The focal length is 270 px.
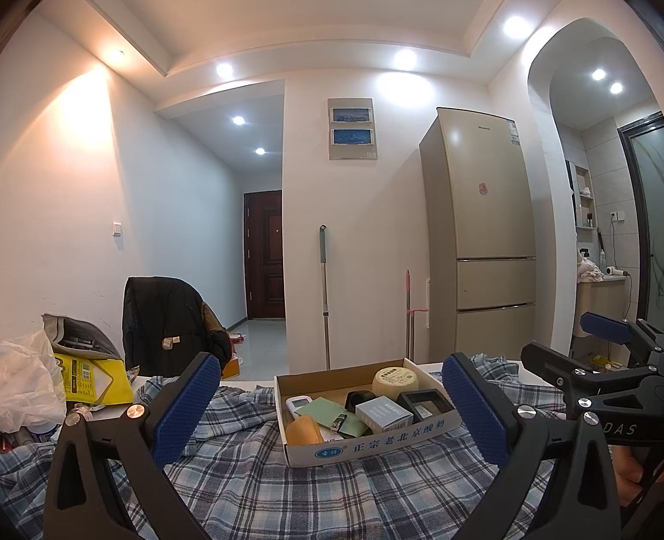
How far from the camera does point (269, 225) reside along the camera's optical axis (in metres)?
4.337

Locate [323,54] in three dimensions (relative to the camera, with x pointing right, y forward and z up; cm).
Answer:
(-6.0, 149.6, 159.1)

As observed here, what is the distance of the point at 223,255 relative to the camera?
353.8cm

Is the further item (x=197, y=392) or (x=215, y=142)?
(x=215, y=142)

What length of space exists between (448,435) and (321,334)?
1439 millimetres

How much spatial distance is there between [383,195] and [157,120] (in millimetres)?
2167

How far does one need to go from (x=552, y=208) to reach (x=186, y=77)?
2807 mm

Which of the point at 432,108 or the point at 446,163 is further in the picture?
the point at 432,108

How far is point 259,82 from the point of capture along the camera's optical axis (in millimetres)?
1692

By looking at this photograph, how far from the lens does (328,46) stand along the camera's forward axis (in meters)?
1.417

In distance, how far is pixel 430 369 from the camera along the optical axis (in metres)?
0.515

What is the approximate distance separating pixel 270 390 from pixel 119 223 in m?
1.927

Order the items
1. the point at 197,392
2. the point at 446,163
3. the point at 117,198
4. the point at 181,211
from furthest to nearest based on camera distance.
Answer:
1. the point at 181,211
2. the point at 117,198
3. the point at 446,163
4. the point at 197,392

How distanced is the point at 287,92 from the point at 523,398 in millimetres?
2169

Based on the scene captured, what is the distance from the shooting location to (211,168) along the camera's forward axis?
3106 millimetres

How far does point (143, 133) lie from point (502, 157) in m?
2.654

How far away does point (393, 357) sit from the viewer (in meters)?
1.675

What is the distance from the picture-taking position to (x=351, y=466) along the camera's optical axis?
23.8 centimetres

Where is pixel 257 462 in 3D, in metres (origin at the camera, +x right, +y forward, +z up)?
(-0.085, 0.239, -0.219)

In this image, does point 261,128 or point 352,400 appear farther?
point 261,128

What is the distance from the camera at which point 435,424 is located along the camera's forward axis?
0.916 feet

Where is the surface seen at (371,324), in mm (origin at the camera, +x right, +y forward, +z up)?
(251, 1683, -351)

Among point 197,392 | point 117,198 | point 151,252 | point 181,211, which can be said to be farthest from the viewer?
point 181,211
